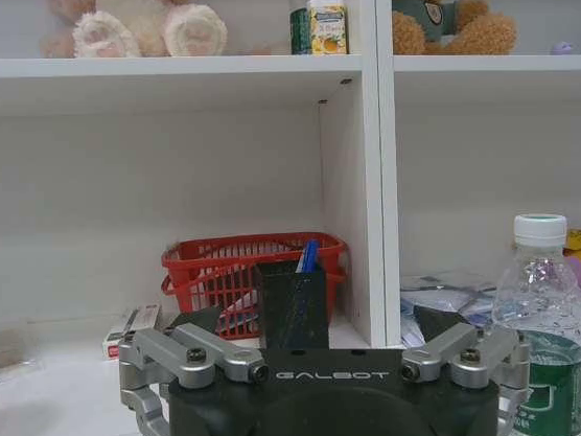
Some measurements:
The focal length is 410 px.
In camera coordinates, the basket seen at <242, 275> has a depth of 524 millimetres.
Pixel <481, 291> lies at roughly 593 millimetres from the camera.
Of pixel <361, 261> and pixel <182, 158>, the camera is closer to pixel <361, 261>.
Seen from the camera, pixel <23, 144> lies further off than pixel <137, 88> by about 148 millimetres.
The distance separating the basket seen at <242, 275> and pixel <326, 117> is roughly 289 millimetres.
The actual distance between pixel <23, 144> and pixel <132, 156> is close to 161 millimetres.
